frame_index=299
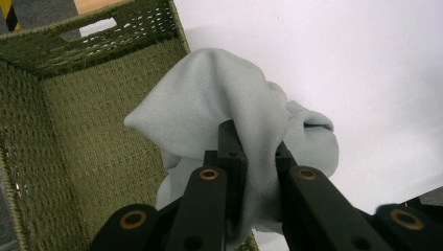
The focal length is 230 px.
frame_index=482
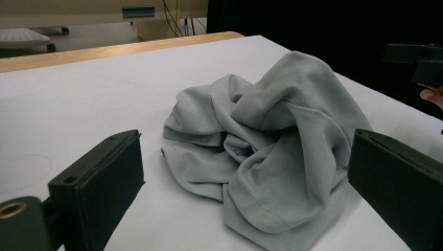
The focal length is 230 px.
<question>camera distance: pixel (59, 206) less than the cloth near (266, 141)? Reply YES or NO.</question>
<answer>YES</answer>
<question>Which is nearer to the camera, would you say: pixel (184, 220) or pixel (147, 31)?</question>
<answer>pixel (184, 220)</answer>
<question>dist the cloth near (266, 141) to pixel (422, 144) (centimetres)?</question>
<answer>30.2</answer>
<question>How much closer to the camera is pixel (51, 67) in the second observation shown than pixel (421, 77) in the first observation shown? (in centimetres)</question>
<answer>7.8</answer>
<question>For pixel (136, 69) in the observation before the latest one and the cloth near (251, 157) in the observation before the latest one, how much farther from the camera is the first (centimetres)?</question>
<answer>31.0</answer>
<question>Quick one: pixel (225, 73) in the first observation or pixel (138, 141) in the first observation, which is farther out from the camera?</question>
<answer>pixel (138, 141) in the first observation</answer>
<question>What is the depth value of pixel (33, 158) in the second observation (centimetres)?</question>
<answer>22.8</answer>
